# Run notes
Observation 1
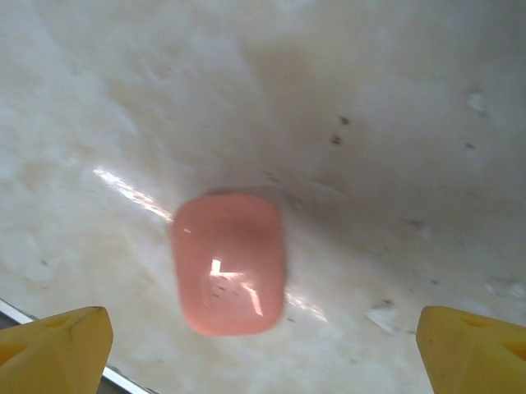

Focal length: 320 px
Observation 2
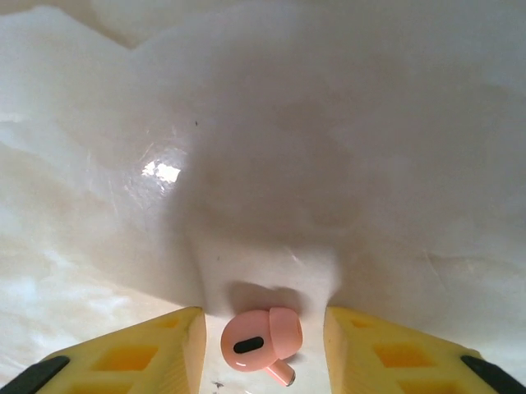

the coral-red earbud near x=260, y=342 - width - 0.021 m.
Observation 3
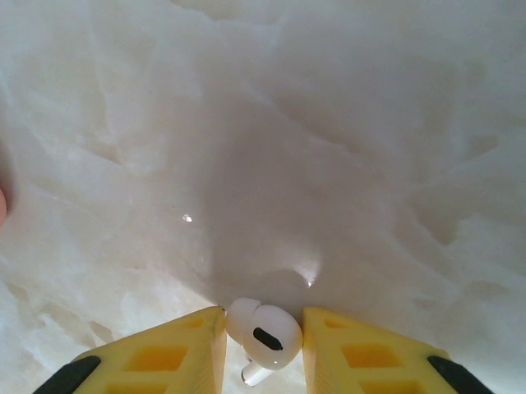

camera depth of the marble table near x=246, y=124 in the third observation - 0.076 m.
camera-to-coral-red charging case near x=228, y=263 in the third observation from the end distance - 0.135 m.
